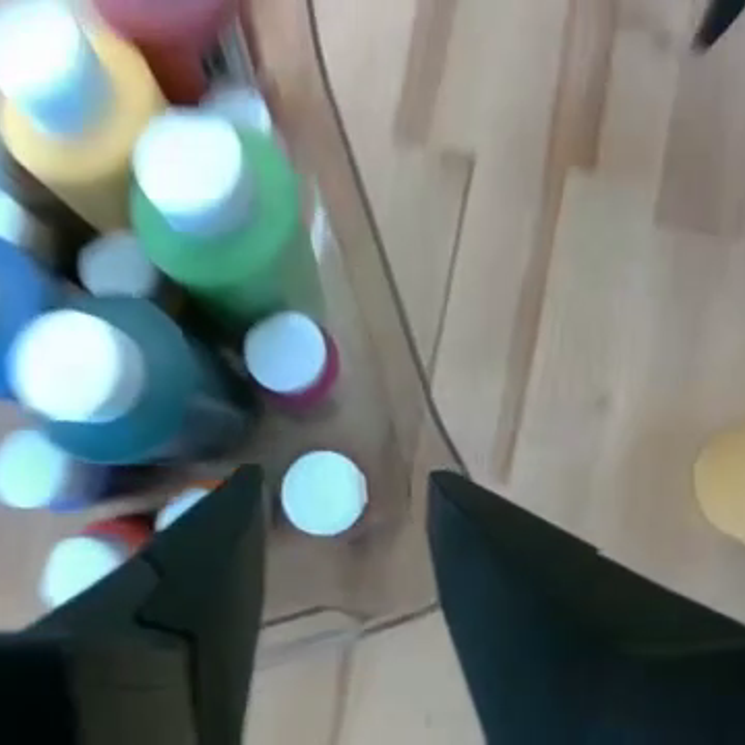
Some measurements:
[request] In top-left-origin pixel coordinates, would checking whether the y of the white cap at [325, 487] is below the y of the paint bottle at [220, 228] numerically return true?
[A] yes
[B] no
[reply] [B] no
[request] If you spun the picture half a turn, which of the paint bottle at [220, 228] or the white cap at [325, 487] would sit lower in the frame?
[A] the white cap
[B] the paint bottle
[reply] [B] the paint bottle
